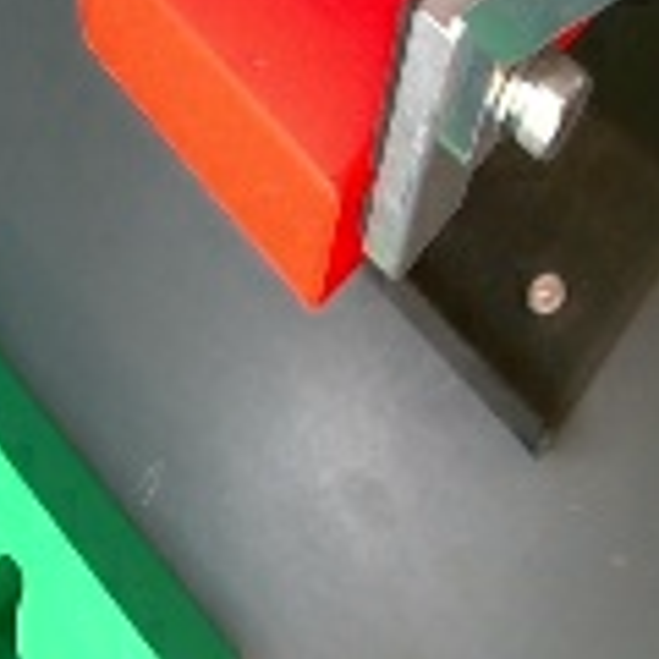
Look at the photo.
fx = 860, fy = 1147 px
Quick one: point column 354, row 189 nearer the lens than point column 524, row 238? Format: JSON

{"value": true}

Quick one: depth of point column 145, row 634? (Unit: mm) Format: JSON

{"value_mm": 278}

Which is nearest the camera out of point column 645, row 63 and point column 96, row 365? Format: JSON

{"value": "point column 645, row 63"}

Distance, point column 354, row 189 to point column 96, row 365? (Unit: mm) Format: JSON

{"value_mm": 229}

